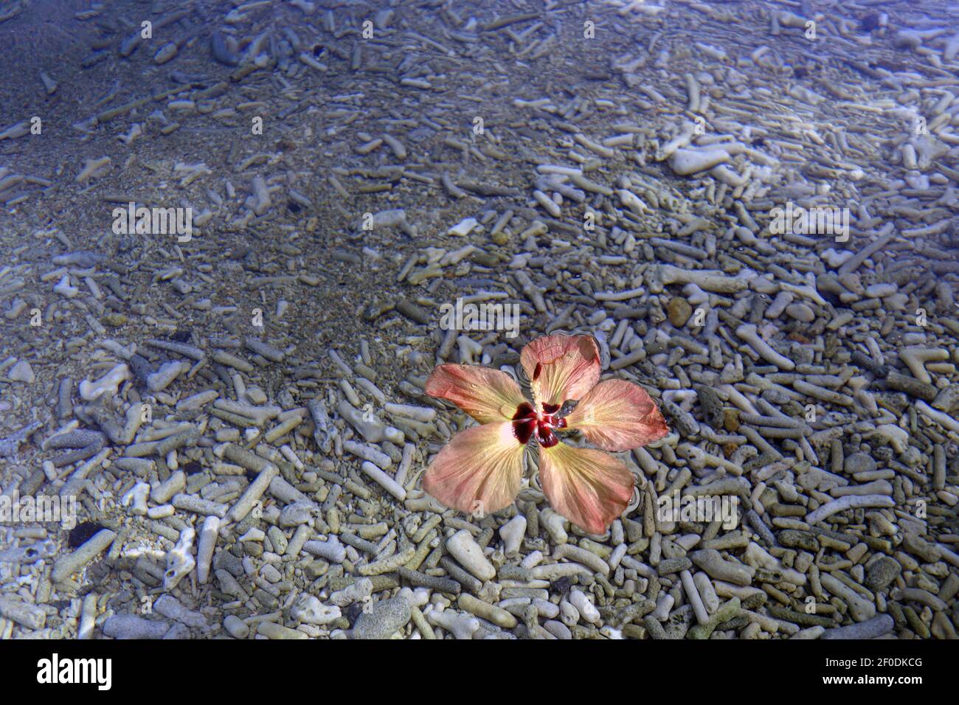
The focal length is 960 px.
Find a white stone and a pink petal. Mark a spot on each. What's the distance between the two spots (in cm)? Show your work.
White stone: pixel (179, 559), depth ~ 37.7 cm
Pink petal: pixel (617, 417), depth ~ 37.8 cm
Offset across the image ~ 18.1 cm
Depth offset = 37.8 - 37.7 = 0.1 cm
Distance = sqrt(offset across the image**2 + depth offset**2) = sqrt(18.1**2 + 0.1**2) = 18.1 cm
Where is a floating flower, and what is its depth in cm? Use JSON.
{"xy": [540, 419], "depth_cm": 38.0}
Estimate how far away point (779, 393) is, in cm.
43.0
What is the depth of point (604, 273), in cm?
48.1
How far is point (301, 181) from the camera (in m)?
0.540
